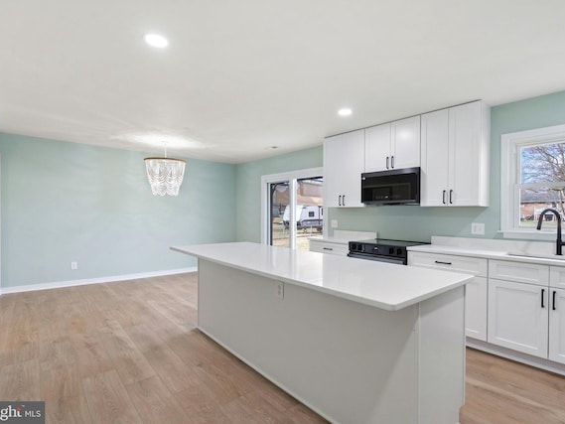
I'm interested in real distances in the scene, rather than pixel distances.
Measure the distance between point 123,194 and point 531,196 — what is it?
5.77m

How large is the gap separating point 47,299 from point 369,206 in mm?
4554

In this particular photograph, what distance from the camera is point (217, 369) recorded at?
242 cm

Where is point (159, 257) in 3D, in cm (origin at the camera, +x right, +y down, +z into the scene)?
(-230, 86, 588)

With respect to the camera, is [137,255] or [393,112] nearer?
[393,112]

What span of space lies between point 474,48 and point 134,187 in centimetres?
534

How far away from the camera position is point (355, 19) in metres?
1.74

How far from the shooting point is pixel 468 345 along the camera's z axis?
282 centimetres

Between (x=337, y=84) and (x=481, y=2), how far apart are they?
47.6 inches

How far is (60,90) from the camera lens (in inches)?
113

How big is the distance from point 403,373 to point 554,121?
8.94 ft

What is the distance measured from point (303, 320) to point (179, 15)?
1.94m

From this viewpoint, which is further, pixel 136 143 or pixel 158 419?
pixel 136 143

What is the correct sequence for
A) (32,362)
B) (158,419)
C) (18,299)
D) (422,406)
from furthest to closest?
1. (18,299)
2. (32,362)
3. (158,419)
4. (422,406)

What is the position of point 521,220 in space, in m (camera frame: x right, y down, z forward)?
(2.30, 0.09, 2.89)

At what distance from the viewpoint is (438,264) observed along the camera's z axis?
292cm

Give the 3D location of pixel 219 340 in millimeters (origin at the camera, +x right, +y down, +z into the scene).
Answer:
(-574, 1182, 2875)

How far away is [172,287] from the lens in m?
4.99

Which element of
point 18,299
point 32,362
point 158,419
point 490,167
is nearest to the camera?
point 158,419

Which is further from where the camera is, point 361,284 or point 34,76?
point 34,76

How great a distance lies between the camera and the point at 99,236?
17.3 ft

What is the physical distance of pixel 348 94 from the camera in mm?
2844

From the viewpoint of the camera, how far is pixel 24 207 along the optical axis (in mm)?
4687
